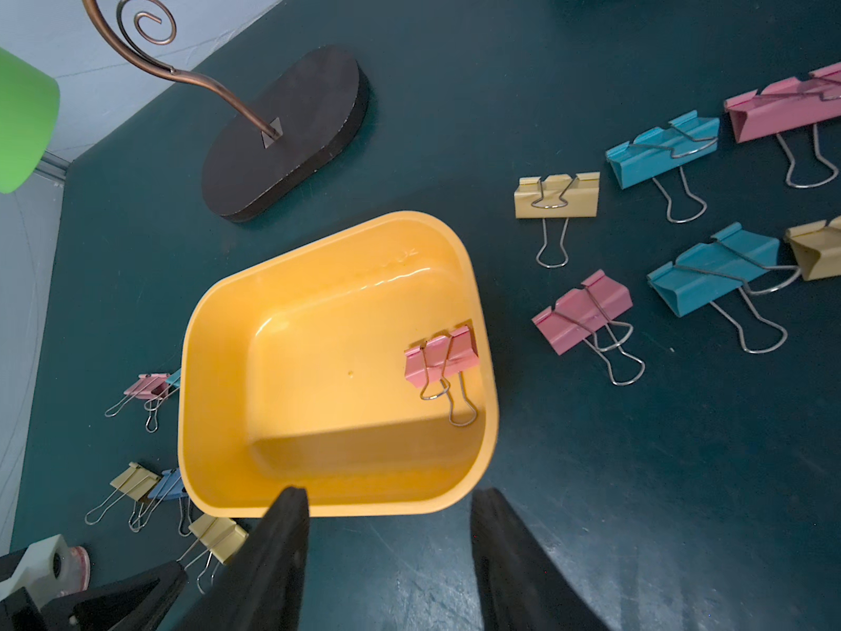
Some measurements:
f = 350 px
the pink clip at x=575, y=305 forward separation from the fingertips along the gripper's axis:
14.1 cm
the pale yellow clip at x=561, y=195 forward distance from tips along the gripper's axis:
16.8 cm
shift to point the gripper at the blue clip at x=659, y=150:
right 17.2 cm, up 7.2 cm
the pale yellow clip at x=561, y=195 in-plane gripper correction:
right 11.4 cm, up 4.8 cm
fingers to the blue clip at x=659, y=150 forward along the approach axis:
17.4 cm
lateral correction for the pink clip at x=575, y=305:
right 12.4 cm
